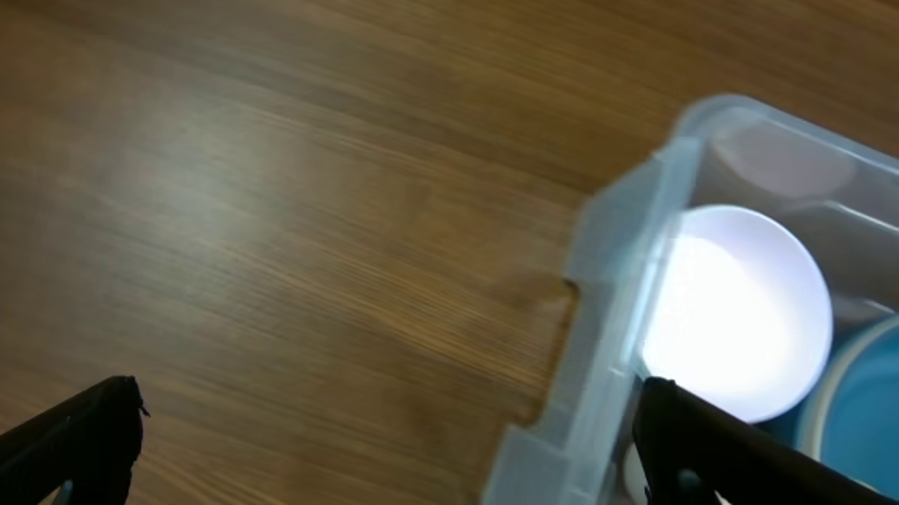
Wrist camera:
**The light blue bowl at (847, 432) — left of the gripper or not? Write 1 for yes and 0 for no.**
0

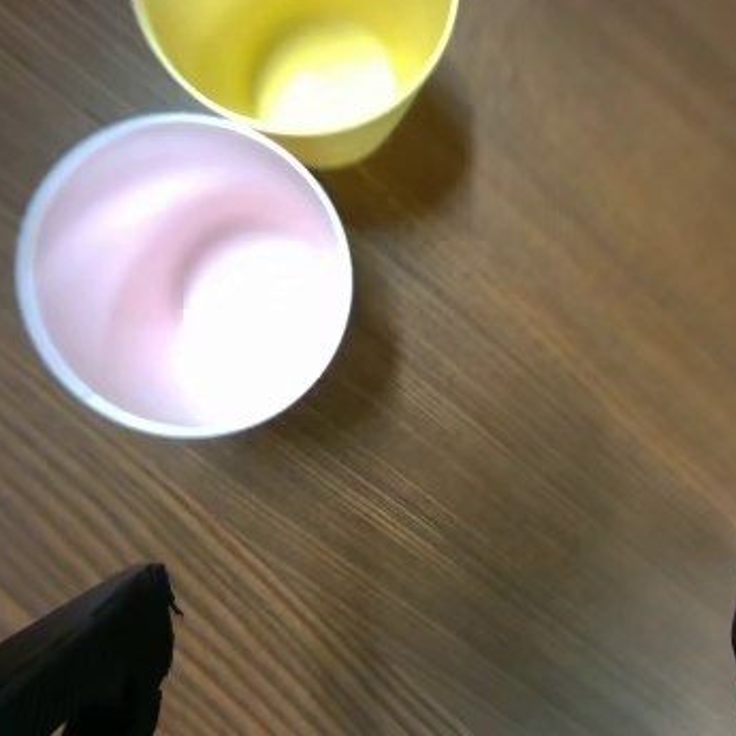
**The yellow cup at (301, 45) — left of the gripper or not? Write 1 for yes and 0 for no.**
1

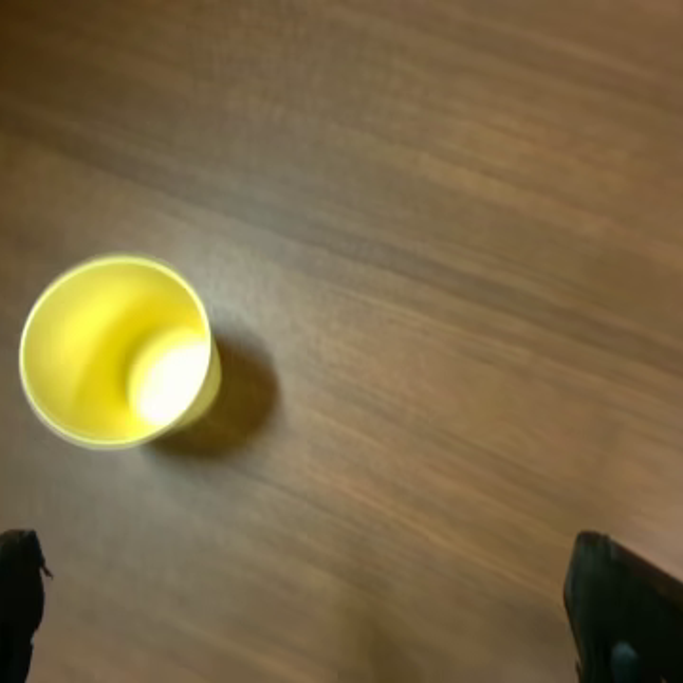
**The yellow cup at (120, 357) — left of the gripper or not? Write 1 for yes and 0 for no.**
1

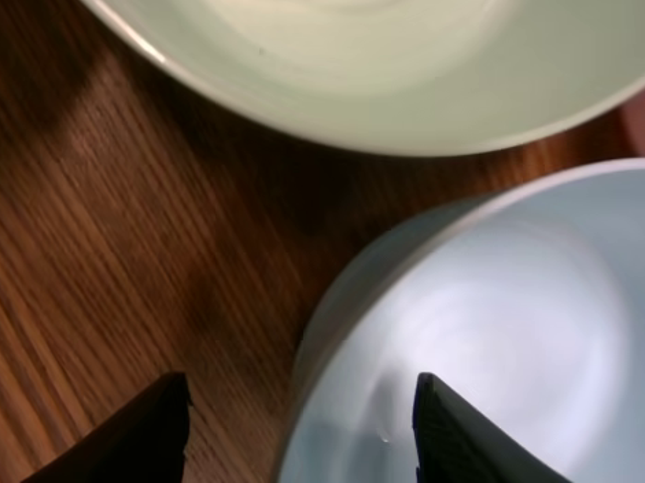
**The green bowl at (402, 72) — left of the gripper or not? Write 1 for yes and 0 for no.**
0

